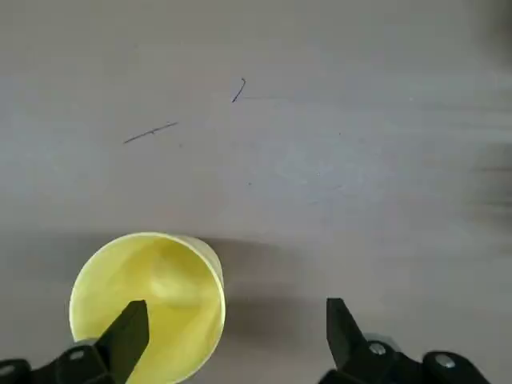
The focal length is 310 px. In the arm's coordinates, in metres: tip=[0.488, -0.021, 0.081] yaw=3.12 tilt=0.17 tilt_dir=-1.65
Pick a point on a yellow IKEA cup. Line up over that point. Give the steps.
Yellow IKEA cup: pixel (170, 271)
Spot straight below the gripper: (244, 272)
Offset right in the picture ≈ -0.055 m
Offset up in the picture ≈ 0.002 m
Picture right, in the arm's axes = (cos(yaw), sin(yaw)) = (cos(3.12), sin(3.12)) = (-1.000, 0.022)
Picture up, in the arm's axes = (-sin(yaw), cos(yaw)) = (-0.022, -1.000)
Move = offset right × picture right + offset up × picture up = -0.055 × (-1.000, 0.022) + 0.002 × (-0.022, -1.000) = (0.055, -0.003) m
Target = tip + move = (0.488, -0.021) + (0.055, -0.003) = (0.543, -0.024) m
Distance to move = √(0.055² + (-0.003)²) = 0.055 m
Lined up before moving (within 0.02 m)? 0.055 ≥ 0.02, so no
